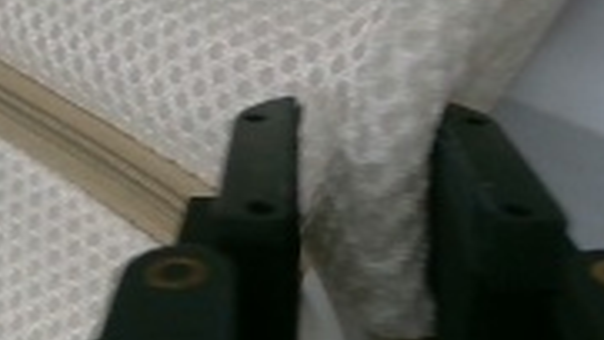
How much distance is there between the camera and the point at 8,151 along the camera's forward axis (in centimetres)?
16.4

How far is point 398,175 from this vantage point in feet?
0.316

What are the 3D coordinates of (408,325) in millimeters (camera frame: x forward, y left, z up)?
(97, -14, -21)

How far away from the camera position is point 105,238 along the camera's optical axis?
0.476ft

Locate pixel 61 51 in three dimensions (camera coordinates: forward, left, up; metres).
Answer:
(0.154, 0.052, 0.026)

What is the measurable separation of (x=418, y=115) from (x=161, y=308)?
0.046 meters

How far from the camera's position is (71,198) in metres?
0.152

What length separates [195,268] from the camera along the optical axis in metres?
0.071

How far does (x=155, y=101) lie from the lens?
0.453 ft

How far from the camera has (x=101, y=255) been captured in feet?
0.473

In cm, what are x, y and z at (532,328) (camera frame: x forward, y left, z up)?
(7.7, -2.4, -1.6)

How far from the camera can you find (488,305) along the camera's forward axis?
76mm

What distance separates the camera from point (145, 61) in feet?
0.456
